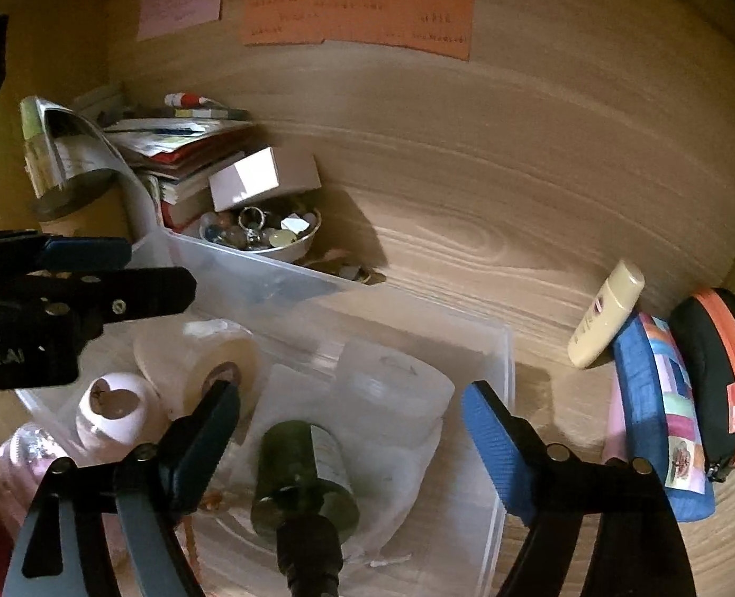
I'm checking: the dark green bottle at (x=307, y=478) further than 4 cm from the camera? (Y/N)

Y.

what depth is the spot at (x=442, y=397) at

15.2 cm.

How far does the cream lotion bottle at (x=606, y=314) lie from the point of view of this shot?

21.3 cm.

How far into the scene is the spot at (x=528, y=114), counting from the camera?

19.8 cm.

